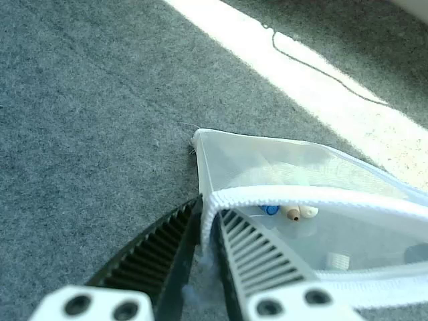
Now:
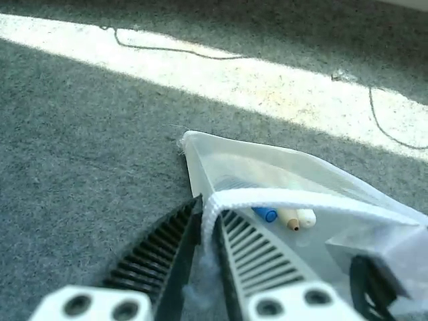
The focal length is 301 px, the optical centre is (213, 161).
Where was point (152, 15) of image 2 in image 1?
[314, 30]
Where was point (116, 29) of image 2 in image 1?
[275, 32]
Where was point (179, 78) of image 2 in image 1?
[318, 102]
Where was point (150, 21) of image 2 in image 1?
[310, 35]
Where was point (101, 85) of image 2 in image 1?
[243, 80]
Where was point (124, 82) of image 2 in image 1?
[265, 85]
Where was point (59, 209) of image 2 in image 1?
[168, 179]
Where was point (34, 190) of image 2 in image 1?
[152, 152]
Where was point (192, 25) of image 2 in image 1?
[349, 54]
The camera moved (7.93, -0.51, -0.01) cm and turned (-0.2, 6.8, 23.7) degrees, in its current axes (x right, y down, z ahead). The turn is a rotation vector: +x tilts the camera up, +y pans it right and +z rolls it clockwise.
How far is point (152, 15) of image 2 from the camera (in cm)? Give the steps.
Same point in image 1: (314, 30)
Lens distortion: small
Without the rotation = (314, 30) rotated by (0.2, -6.8, -23.7) degrees = (217, 10)
Parallax in x = 217 - 152 = 65 px
Pixels from centre = 217 - 213 = 4 px
Depth = (focal length * move right - pixels from centre * move ahead) / parallax = (301 * 7.93 - 4 * (-0.01)) / 65 = (2386.93 - (-0.04)) / 65 = 2386.97 / 65 = 36.7 cm
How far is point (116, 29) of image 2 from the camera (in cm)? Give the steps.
Same point in image 1: (275, 32)
Lens distortion: small
Without the rotation = (275, 32) rotated by (0.2, -6.8, -23.7) degrees = (183, 25)
Parallax in x = 183 - 116 = 67 px
Pixels from centre = 183 - 213 = -30 px
Depth = (focal length * move right - pixels from centre * move ahead) / parallax = (301 * 7.93 - (-30) * (-0.01)) / 67 = (2386.93 - 0.3) / 67 = 2386.63 / 67 = 35.6 cm
